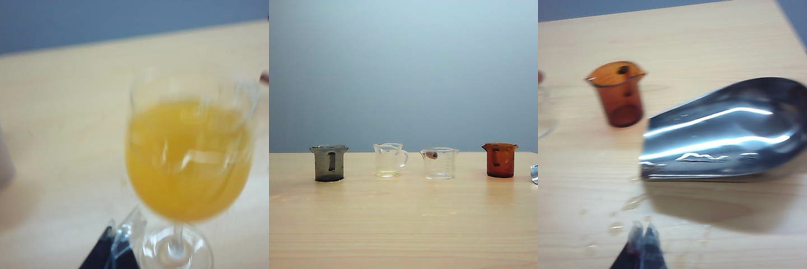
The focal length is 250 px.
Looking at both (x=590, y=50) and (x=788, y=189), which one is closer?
(x=788, y=189)

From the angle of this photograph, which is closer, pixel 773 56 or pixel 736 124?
pixel 736 124

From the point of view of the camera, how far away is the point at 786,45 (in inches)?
16.46

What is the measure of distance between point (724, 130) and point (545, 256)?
193 mm

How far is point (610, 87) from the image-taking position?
27.6 cm

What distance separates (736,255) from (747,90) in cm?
15.9

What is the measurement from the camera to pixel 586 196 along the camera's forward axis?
24.4cm

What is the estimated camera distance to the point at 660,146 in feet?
0.853

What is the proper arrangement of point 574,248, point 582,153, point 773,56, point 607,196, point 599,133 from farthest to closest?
point 773,56, point 599,133, point 582,153, point 607,196, point 574,248

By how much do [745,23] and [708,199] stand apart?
0.410 metres

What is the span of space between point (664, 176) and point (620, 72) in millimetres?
153

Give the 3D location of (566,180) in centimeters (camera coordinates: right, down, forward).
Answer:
(-10.9, 4.7, 26.1)

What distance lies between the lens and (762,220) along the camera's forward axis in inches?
8.15

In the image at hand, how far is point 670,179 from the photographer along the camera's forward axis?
9.60 inches

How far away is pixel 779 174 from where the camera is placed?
20.3 cm

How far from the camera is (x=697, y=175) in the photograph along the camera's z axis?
0.228m

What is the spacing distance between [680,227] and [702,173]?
0.049 meters

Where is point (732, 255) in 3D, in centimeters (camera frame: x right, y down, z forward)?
(4.4, 8.9, 19.0)

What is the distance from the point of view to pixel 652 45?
0.488 metres

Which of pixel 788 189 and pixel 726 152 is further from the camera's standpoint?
pixel 726 152

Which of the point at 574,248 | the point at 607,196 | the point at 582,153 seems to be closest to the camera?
the point at 574,248

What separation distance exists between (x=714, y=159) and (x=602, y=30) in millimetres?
476

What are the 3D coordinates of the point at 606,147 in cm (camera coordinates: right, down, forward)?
(-7.6, 1.5, 29.2)
